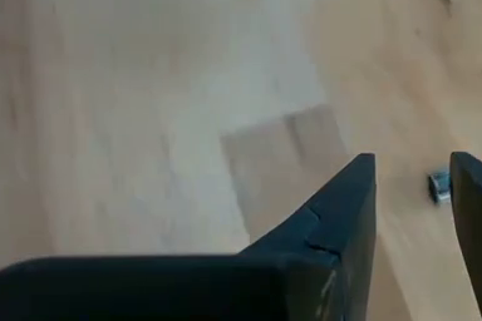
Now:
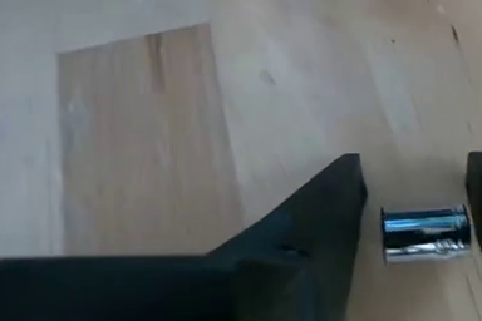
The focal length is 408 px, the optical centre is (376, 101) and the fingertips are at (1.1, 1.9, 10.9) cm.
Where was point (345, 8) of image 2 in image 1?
[424, 83]
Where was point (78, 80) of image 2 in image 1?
[240, 154]
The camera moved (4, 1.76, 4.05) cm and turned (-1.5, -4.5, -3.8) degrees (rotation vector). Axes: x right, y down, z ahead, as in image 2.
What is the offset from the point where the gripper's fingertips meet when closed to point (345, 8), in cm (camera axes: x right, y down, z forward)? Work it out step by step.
Same point in image 1: (424, 83)
Lens distortion: small
Without the rotation = (424, 83) rotated by (1.5, 4.5, 3.8) degrees = (458, 76)
Disparity in x = 458 - 345 = 113 px
Pixels from centre = 458 - 376 = 82 px
Depth = (focal length * move right - pixels from centre * move ahead) / disparity = (408 * 4 - 82 * 4.05) / 113 = (1632 - 332.1) / 113 = 1299.9 / 113 = 11.5 cm
Right of the camera = (x - centre x) * depth / focal length = (345 - 376) * 11.5 / 408 = -0.9 cm
Down from the camera = (y - centre y) * depth / focal length = (8 - 101) * 11.5 / 408 = -2.6 cm
From the fingertips = (right, down, depth) - fingertips = (-0.9, -2.6, 11.5) - (1.1, 1.9, 10.9) = (-2.0, -4.5, 0.6) cm
Between the fingers? no
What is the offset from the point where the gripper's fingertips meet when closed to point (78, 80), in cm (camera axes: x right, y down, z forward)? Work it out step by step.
Same point in image 1: (240, 154)
Lens distortion: small
Without the rotation = (240, 154) rotated by (1.5, 4.5, 3.8) degrees = (272, 134)
Disparity in x = 272 - 78 = 194 px
Pixels from centre = 272 - 376 = -104 px
Depth = (focal length * move right - pixels from centre * move ahead) / disparity = (408 * 4 - (-104) * 4.05) / 194 = (1632 - (-421.2)) / 194 = 2053.2 / 194 = 10.6 cm
Right of the camera ≈ -7.9 cm
Down from the camera ≈ -0.5 cm
From the fingertips = (right, down, depth) - fingertips = (-7.9, -0.5, 10.6) - (1.1, 1.9, 10.9) = (-9.0, -2.4, -0.3) cm
Between the fingers? no
